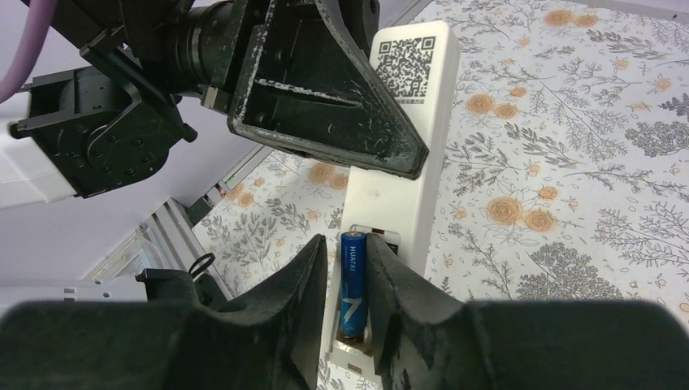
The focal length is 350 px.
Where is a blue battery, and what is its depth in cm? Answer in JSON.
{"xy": [353, 239], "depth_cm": 14.1}
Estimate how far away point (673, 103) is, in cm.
42.6
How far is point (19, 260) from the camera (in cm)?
56.9
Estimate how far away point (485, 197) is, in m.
0.45
